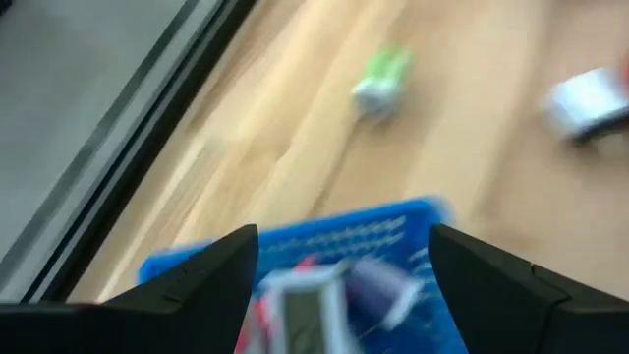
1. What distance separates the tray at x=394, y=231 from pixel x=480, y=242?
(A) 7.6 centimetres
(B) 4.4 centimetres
A
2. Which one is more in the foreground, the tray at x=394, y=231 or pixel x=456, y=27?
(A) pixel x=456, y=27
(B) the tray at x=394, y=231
B
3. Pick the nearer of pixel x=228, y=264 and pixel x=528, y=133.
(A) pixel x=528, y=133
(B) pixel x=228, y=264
B
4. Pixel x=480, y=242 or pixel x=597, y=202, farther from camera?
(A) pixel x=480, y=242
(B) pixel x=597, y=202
B
